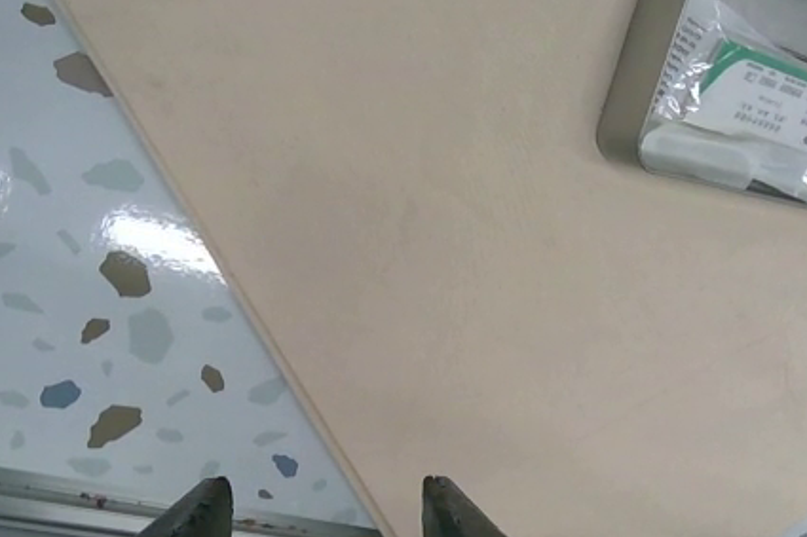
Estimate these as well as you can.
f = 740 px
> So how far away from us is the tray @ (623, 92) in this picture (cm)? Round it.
31
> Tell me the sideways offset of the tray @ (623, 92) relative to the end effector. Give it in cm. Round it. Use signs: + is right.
12
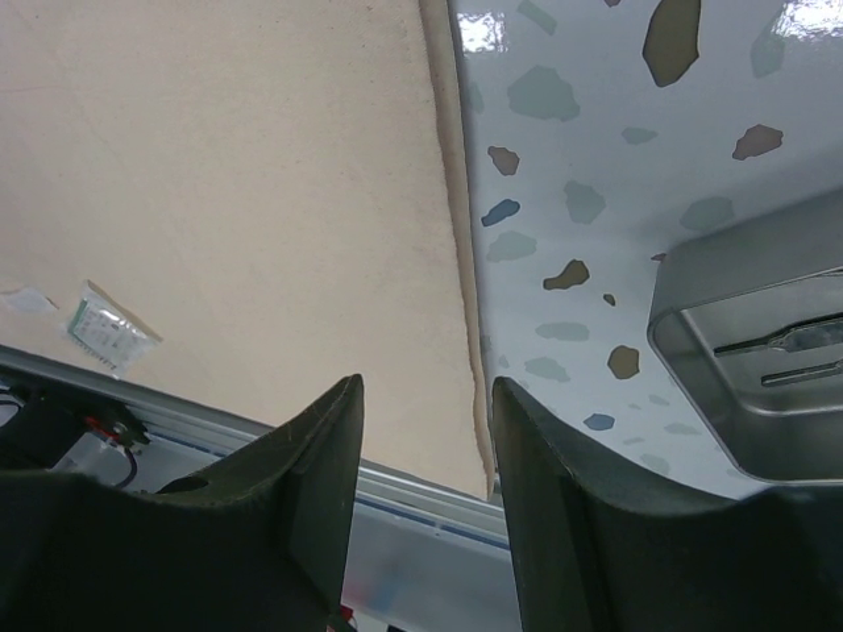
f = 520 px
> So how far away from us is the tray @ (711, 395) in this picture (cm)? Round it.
18
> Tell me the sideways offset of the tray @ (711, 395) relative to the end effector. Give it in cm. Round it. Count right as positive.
10
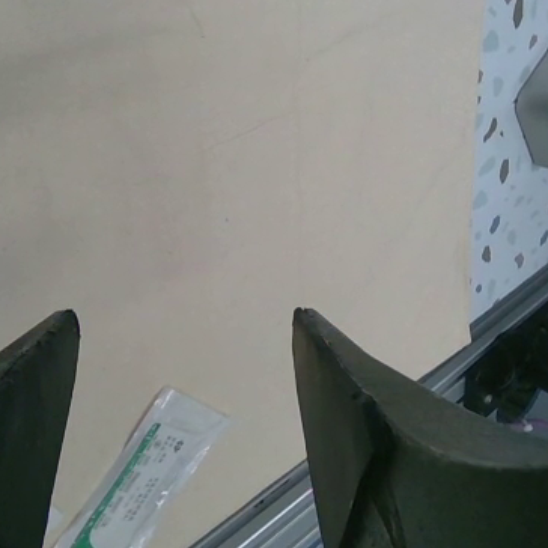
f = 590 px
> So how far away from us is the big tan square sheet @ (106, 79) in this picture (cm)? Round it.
23
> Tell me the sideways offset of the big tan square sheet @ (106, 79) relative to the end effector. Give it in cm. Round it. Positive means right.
-4
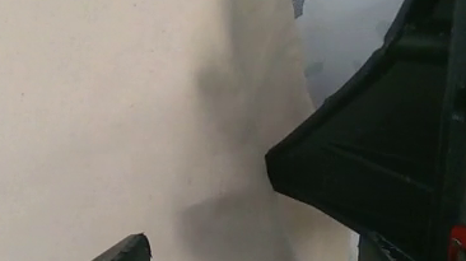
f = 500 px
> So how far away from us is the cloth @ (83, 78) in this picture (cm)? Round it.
21
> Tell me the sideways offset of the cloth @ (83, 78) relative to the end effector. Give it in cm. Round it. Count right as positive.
-8
